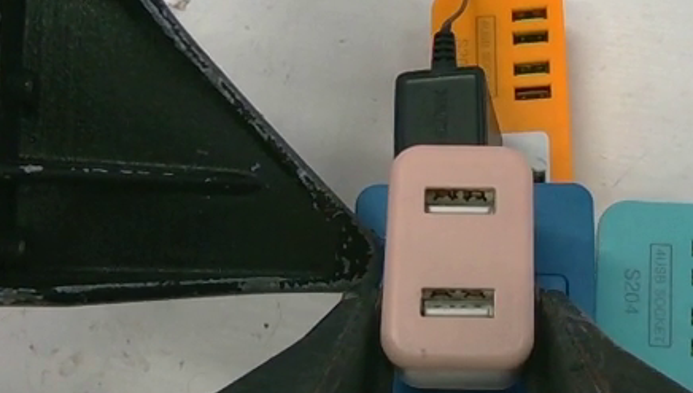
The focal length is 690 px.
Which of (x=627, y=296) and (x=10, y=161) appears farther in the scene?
(x=627, y=296)

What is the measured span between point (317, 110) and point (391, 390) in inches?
6.72

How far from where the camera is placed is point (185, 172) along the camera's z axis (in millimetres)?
147

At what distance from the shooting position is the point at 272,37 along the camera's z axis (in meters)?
0.312

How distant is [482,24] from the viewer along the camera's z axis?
0.247m

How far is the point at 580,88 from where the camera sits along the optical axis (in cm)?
26.3

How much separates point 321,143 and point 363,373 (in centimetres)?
18.3

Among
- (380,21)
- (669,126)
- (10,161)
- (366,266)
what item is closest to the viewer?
(10,161)

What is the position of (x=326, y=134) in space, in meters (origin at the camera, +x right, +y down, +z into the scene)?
(-0.007, -0.025, 0.289)

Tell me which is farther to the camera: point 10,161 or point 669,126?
point 669,126

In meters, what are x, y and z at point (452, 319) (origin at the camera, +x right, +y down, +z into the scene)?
(0.017, 0.020, 0.112)

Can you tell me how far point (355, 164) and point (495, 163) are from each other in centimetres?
16.4

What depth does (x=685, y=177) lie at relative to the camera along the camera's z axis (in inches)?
9.42

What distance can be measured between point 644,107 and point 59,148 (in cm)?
20.3

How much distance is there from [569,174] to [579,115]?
0.049m

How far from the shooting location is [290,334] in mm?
267

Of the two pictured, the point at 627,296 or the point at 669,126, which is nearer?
the point at 627,296

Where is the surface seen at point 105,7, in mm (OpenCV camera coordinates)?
(-44, -35, 140)

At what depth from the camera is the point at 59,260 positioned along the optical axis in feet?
0.462

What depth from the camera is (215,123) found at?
0.149 m

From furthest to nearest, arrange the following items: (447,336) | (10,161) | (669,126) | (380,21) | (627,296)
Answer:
(380,21)
(669,126)
(627,296)
(10,161)
(447,336)

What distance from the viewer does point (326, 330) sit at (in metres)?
0.116
